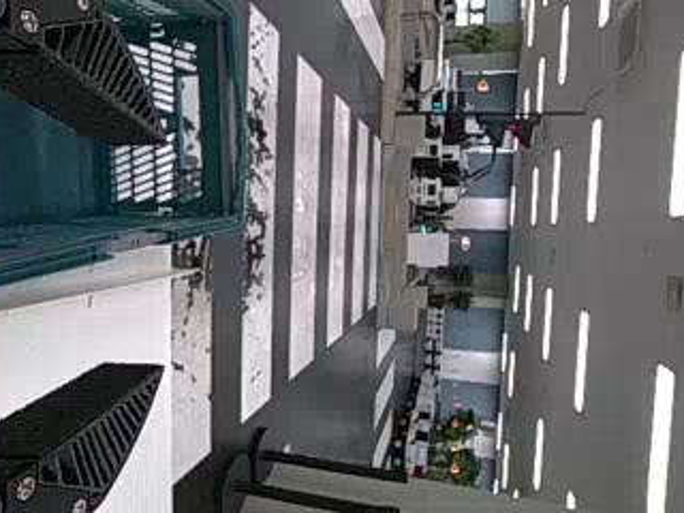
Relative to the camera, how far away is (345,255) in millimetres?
4645

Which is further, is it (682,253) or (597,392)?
(597,392)

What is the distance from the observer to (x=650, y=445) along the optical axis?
12.315ft

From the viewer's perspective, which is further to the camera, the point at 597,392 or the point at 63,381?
the point at 597,392

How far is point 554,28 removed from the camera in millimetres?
8703

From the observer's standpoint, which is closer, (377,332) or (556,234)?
(377,332)

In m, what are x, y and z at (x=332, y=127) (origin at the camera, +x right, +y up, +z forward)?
(-0.086, 1.109, 3.967)

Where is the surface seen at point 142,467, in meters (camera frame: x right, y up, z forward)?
(-0.244, -0.257, 0.553)

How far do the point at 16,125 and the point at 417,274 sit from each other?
960.6 cm

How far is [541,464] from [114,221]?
889.9cm

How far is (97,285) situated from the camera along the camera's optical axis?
0.450 metres

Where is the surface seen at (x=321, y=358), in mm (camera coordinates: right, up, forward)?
(-179, -876, 3999)

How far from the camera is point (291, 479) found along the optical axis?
116.87 inches

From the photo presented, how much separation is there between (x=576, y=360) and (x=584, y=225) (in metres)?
1.788

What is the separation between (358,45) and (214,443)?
4.053 meters

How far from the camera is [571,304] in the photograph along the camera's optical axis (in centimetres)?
665.6

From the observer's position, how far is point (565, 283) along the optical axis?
7.110 m

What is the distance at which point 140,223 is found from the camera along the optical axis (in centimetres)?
39.3

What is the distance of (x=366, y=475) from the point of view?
8.683 feet

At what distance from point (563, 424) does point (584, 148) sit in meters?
3.879

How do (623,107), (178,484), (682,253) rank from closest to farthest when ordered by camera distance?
1. (178,484)
2. (682,253)
3. (623,107)

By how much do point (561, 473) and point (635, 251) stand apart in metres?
3.802

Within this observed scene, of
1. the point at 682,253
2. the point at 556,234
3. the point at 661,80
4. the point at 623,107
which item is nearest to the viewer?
the point at 682,253
